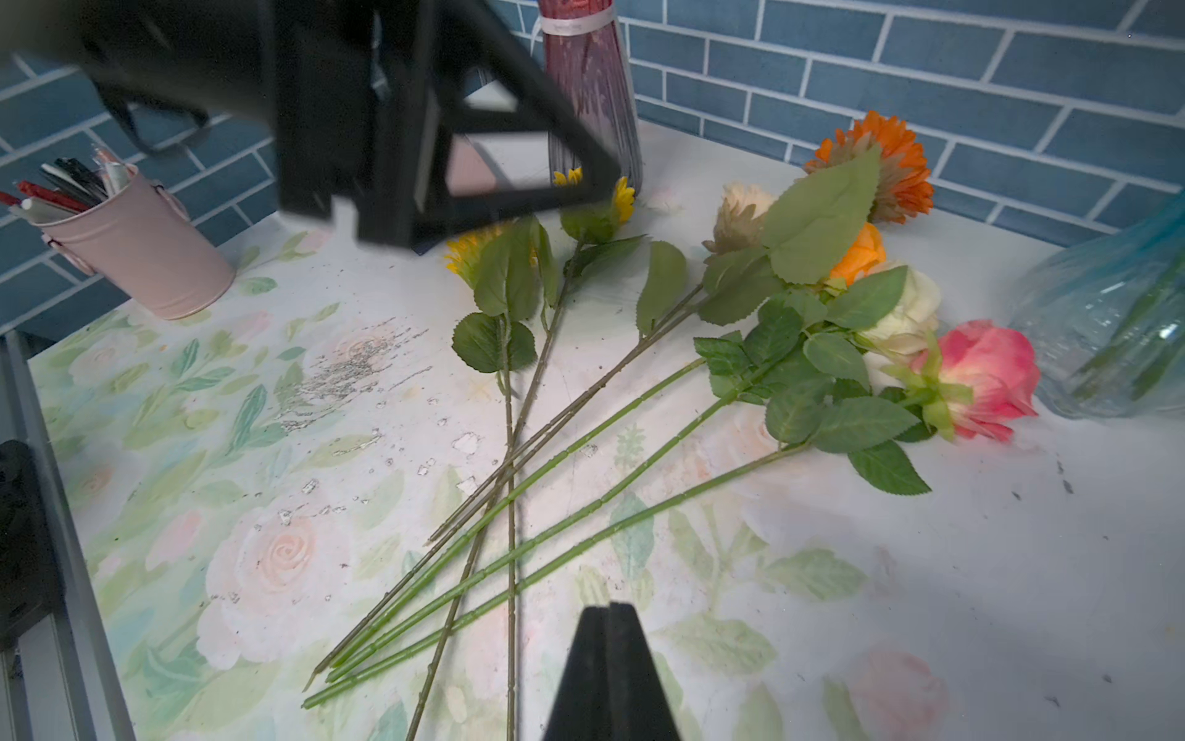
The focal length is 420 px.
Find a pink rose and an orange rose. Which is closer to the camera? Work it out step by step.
Pink rose: at (989, 359), depth ≈ 26.2 cm
Orange rose: at (866, 255), depth ≈ 33.0 cm
Comparison: 26.2 < 33.0
Closer: pink rose
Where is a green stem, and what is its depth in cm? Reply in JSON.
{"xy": [697, 489], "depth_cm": 29.0}
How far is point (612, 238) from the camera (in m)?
0.439
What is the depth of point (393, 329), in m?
0.415
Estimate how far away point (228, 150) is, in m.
0.540
